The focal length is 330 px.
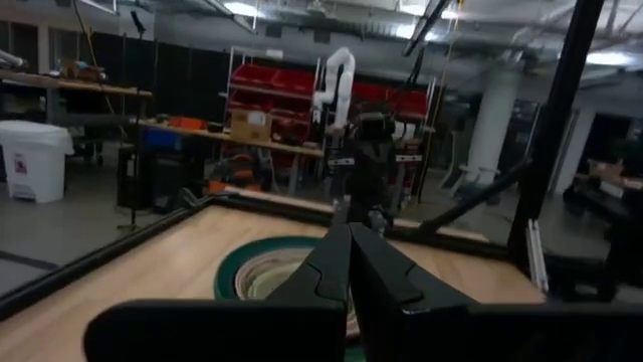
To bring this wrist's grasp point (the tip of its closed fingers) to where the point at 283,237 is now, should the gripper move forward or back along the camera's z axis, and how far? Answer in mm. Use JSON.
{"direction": "forward", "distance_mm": 394}

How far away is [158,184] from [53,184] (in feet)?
2.808

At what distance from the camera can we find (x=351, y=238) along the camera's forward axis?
90mm

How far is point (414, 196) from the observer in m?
4.531

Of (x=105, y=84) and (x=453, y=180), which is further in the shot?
(x=453, y=180)

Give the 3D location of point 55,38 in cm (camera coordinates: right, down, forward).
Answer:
(-325.9, -176.2, 391.6)

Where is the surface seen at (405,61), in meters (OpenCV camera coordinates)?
(1.120, -1.671, 4.449)

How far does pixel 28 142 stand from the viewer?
2.621 metres

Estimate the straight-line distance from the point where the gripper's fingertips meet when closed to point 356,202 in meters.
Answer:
0.664

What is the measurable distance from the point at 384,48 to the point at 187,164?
304.2cm

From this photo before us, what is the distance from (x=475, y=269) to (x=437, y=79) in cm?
430.2

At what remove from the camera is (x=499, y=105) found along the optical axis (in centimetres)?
436.6

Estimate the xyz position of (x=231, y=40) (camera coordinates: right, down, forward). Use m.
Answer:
(-1.311, -2.033, 4.605)

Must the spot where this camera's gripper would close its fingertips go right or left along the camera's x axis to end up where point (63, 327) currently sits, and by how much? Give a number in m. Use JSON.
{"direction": "left", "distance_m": 0.285}

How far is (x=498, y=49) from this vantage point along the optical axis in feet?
14.067

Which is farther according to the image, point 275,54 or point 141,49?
point 275,54

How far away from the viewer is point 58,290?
0.398 meters

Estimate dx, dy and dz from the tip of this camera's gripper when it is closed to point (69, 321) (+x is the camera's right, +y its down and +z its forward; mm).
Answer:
(-286, 130, 240)

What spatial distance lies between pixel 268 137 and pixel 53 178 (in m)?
1.891

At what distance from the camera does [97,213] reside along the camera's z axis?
9.102ft

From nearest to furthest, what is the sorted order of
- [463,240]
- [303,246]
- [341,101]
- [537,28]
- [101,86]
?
[303,246] → [463,240] → [341,101] → [101,86] → [537,28]

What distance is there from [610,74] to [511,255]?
4.876 meters

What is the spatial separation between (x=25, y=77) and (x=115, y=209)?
1.563m

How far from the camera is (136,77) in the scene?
13.251 feet

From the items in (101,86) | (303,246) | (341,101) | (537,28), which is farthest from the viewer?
(537,28)

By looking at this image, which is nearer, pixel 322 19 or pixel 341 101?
pixel 341 101

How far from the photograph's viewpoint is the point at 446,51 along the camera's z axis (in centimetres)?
438.2
